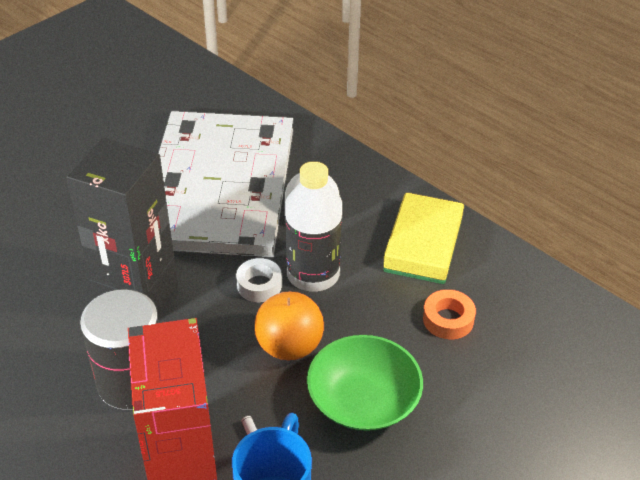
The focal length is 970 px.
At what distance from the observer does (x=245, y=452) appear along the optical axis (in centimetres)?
89.5

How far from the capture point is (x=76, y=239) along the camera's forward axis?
3.870 feet

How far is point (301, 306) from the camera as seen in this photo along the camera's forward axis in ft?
3.346

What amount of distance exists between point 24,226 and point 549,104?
1.852m

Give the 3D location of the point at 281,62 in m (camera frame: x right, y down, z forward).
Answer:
(-0.112, -0.517, 2.840)

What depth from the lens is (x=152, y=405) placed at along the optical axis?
806mm

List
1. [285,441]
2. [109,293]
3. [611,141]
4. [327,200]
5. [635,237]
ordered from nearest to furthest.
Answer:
[285,441] → [109,293] → [327,200] → [635,237] → [611,141]

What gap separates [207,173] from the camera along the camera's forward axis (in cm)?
123.9

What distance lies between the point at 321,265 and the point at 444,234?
0.523 feet

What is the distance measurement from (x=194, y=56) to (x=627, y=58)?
71.25 inches

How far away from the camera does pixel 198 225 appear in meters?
1.172

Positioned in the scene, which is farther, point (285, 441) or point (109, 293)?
point (109, 293)

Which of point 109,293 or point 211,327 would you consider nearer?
point 109,293

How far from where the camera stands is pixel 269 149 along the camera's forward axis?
4.178 feet

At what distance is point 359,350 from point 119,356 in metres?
0.256

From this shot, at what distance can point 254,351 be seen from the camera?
3.481 ft

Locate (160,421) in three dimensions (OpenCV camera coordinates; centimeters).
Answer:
(-13.3, 15.2, 81.4)
